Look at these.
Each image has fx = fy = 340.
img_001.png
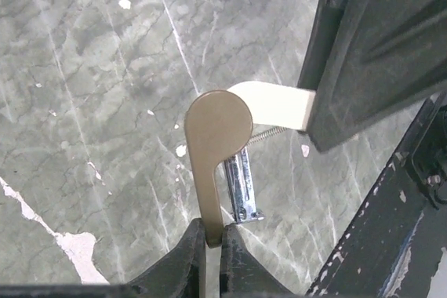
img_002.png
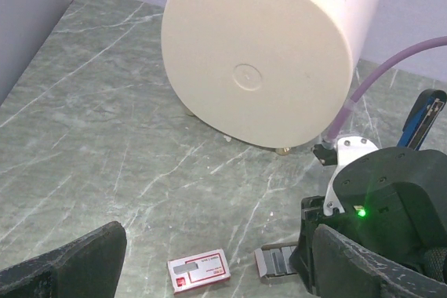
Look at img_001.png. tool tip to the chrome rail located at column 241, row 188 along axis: 11 millimeters
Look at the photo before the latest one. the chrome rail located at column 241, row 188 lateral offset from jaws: 10 millimeters right
